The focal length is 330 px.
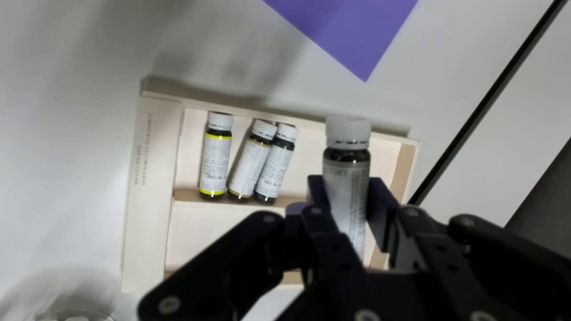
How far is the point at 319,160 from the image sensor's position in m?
0.35

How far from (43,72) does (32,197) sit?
0.346 ft

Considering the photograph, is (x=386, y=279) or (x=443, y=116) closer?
(x=386, y=279)

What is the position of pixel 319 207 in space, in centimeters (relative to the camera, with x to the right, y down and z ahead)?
(1.3, 1.8, 12.9)

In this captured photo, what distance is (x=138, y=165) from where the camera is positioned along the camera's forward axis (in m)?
0.27

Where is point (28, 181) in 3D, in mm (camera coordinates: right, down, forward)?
(-218, 16, 276)

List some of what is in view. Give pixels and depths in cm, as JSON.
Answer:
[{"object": "wooden tray", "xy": [149, 195], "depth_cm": 28.2}, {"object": "small bottle", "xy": [347, 167], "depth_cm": 15.2}, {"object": "white table", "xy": [76, 133], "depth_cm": 27.8}]

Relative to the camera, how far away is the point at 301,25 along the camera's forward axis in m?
0.31

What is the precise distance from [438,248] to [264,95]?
0.25 m

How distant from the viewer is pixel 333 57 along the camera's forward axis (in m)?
0.33

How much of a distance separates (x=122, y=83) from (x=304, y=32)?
0.17m

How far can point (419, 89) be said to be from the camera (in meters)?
0.37

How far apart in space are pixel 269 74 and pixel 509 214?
0.41 meters

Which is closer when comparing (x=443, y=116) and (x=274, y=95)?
(x=274, y=95)

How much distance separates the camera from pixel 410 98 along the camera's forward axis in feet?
1.22

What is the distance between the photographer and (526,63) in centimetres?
41.1

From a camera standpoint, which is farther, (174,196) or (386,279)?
(174,196)

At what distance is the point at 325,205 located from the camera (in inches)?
5.42
